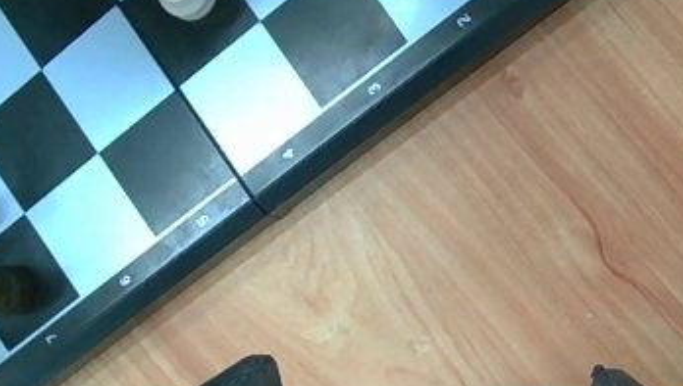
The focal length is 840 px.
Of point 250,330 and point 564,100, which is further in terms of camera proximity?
point 250,330

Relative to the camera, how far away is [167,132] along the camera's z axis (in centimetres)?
26.5

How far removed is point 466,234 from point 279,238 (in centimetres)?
5.9

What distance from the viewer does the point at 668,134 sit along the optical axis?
0.777ft

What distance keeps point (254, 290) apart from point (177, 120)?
0.06 m

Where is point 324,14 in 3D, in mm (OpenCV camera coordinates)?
(-4, -51, 251)

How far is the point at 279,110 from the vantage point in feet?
0.84

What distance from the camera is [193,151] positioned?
26.3cm

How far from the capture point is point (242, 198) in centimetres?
25.8

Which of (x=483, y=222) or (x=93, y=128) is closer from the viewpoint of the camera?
(x=483, y=222)

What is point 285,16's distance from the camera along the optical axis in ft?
0.84

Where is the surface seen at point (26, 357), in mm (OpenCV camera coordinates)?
(-98, 53, 278)

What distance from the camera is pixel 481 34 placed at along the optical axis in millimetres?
239

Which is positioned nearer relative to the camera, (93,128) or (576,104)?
(576,104)

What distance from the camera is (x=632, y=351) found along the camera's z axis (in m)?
0.24

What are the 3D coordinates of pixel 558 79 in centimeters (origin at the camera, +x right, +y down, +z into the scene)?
(6.4, -3.4, 24.7)

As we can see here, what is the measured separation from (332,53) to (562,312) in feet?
0.33

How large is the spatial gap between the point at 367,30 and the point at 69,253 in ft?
0.38

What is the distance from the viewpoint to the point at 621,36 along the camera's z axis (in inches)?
9.52

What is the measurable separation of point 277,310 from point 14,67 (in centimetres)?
11.0

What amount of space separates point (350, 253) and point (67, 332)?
0.09 metres
